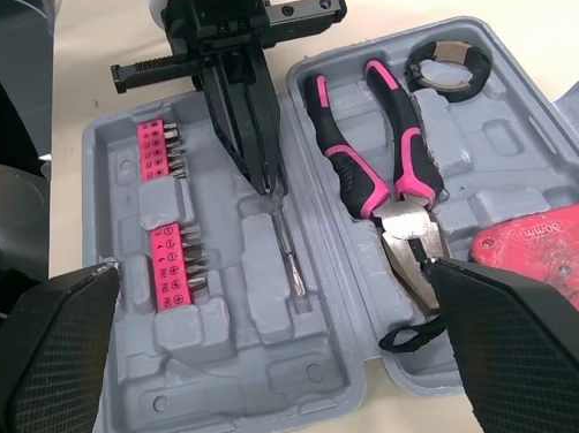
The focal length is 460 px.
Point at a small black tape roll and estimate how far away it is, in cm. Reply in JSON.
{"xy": [465, 54], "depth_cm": 26.3}
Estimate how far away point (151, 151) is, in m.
0.263
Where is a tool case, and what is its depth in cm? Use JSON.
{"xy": [240, 365], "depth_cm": 20.0}
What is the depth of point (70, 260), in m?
0.252
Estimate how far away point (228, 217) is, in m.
0.238
